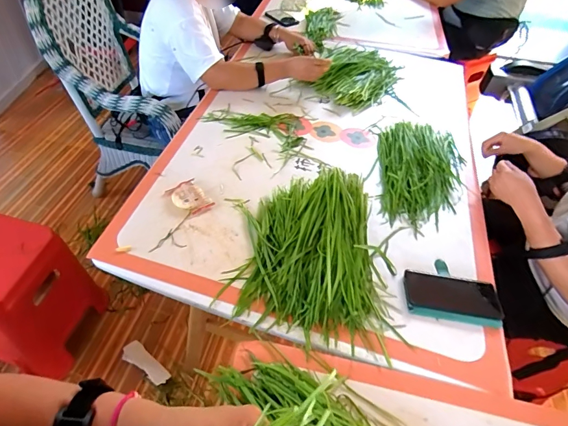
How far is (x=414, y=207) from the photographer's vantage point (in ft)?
3.063

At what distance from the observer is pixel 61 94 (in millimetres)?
2361

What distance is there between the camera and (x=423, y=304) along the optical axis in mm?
761

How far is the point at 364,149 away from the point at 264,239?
462mm

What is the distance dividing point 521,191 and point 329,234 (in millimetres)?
520

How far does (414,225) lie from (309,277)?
1.069 feet

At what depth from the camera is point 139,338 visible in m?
1.417

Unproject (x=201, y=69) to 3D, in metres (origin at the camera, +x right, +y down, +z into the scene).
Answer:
(-0.279, -0.484, 1.186)

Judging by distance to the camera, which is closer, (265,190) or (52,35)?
(265,190)

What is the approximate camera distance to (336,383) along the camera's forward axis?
0.647m

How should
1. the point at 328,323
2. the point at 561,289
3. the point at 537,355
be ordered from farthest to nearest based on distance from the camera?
1. the point at 537,355
2. the point at 561,289
3. the point at 328,323

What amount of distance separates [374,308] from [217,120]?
0.691 meters

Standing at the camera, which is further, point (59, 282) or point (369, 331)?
point (59, 282)

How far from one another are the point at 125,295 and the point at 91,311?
145 millimetres

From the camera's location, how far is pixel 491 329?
0.754 m

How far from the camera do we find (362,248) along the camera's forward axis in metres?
0.760

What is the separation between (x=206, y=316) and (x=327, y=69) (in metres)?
0.854

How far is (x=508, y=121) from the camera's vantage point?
7.465ft

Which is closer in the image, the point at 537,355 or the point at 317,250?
the point at 317,250

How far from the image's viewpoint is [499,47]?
2.139 m

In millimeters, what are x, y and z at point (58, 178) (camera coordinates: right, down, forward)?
(-1310, -199, 1980)

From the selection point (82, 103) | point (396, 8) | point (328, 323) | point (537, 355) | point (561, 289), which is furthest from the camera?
point (396, 8)

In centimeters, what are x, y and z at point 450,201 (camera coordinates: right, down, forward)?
(39.8, -3.2, 97.2)
